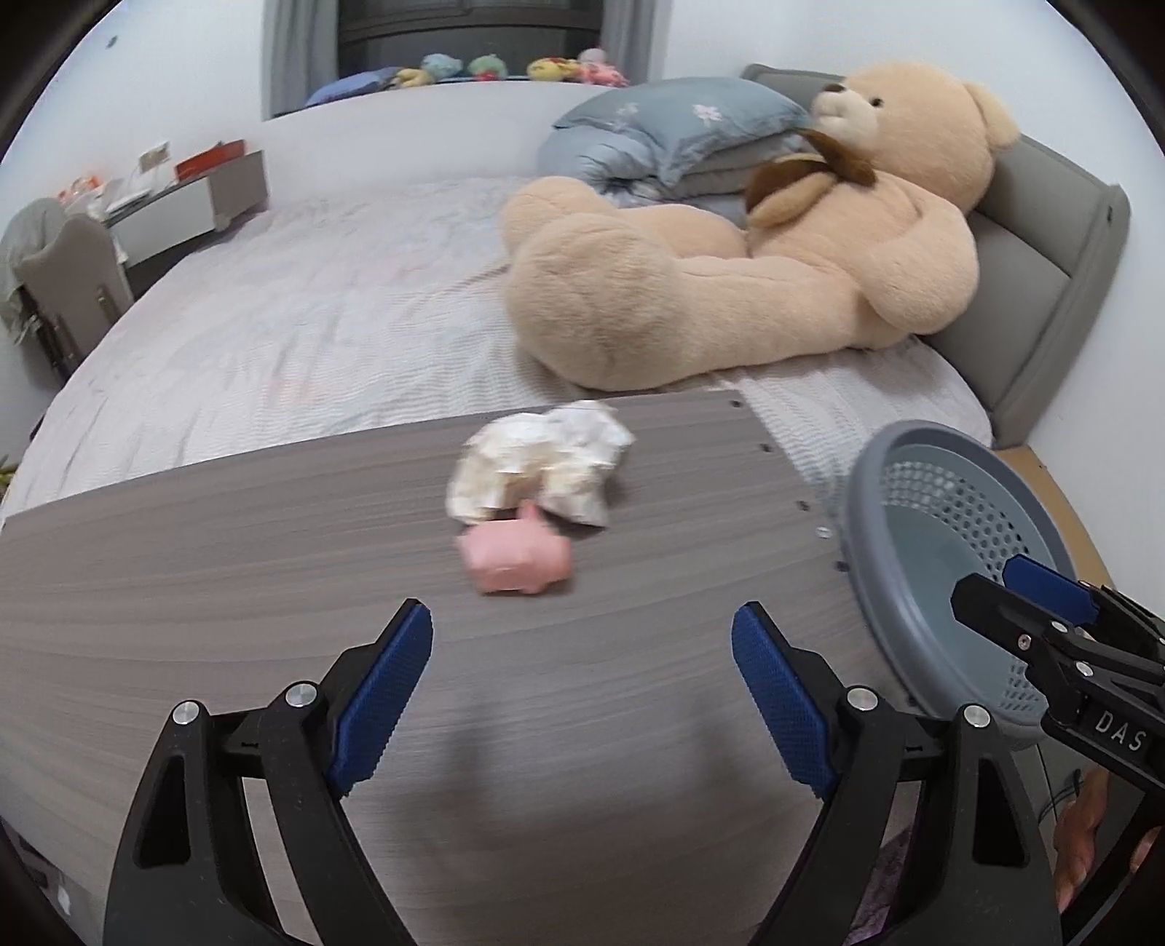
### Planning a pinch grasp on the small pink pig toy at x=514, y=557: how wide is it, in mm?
Around 43 millimeters across.

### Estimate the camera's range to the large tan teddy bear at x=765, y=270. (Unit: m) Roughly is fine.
Maybe 0.50 meters.

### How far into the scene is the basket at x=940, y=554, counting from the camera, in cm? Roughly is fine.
Maybe 34 centimeters.

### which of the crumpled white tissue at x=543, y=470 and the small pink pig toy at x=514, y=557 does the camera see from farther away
That's the crumpled white tissue.

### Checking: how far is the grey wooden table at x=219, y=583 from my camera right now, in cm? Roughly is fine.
It's 18 centimeters away.

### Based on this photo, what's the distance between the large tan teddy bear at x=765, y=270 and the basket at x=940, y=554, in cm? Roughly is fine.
Around 40 centimeters, point to point.

